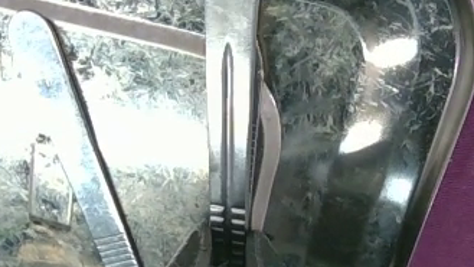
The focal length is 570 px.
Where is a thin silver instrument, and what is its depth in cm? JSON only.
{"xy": [32, 36], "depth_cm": 13.7}
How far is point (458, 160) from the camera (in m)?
0.134
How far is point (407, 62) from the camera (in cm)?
12.7
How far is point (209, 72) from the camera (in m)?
0.131
